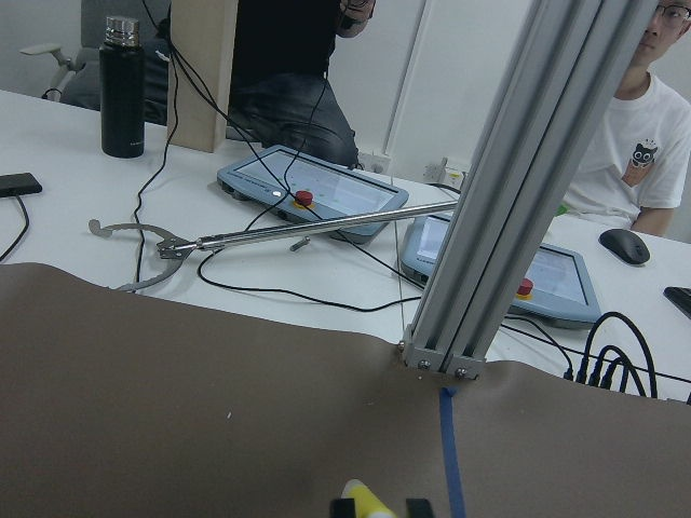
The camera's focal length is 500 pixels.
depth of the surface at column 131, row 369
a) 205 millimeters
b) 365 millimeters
b
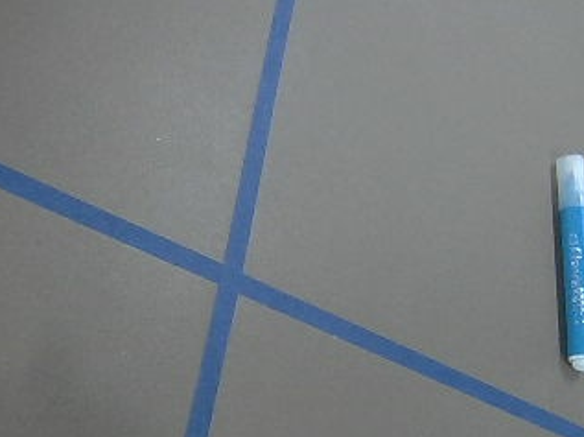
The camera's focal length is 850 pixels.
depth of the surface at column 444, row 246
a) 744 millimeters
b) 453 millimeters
b
